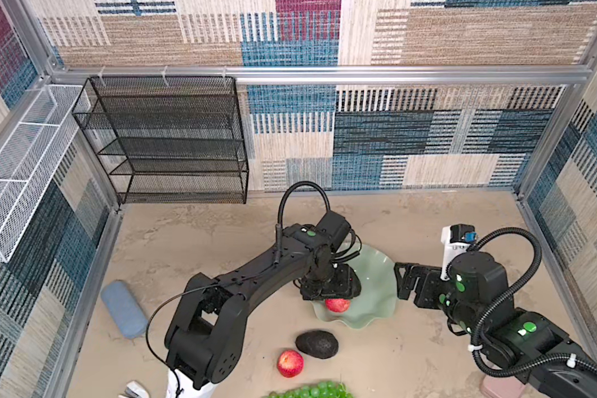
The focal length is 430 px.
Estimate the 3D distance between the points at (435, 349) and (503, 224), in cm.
43.2
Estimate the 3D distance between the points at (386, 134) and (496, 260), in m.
0.430
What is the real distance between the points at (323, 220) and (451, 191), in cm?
60.1
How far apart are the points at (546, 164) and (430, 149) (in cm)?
31.6
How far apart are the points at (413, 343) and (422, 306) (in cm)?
27.3
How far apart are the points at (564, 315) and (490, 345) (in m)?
0.558
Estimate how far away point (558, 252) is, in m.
1.125
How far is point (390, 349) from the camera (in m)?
0.936
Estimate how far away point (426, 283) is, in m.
0.692
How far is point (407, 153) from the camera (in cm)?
118.2
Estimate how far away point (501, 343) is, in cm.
55.4
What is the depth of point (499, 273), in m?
0.566
